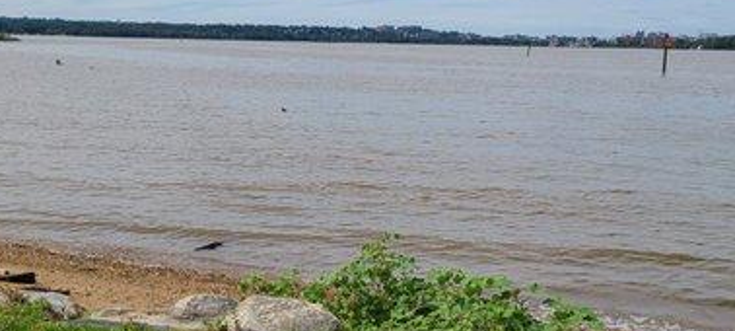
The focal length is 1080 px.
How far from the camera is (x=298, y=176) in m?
30.8

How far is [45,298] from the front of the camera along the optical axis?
12.3m

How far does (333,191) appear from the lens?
28.0 meters

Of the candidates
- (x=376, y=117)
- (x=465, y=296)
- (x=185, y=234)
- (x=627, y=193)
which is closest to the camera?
(x=465, y=296)

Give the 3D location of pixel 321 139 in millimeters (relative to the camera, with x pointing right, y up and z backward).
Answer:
(-1753, 1008, -41732)

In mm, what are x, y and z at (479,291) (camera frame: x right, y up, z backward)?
(1234, -1384, -11941)

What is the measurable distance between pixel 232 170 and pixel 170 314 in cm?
2022

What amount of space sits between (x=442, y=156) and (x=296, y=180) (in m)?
7.63

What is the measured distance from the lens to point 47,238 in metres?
22.5

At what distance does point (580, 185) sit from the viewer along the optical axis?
29.7m

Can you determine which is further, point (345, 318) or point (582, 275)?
point (582, 275)

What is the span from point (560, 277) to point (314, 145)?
2120 centimetres

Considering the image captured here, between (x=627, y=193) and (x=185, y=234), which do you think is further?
(x=627, y=193)

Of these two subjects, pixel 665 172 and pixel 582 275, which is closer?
pixel 582 275

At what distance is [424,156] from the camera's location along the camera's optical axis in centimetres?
3604

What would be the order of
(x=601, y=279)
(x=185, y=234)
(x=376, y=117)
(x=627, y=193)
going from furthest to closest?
(x=376, y=117) → (x=627, y=193) → (x=185, y=234) → (x=601, y=279)

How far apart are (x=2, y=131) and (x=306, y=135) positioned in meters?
11.8

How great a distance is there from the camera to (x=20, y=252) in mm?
19953

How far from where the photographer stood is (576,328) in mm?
14059

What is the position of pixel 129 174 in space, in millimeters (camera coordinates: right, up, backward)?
(-6772, -250, -30985)

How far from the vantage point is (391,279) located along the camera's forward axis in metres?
12.9

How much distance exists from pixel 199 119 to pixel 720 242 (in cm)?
3164

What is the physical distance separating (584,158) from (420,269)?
58.5 ft
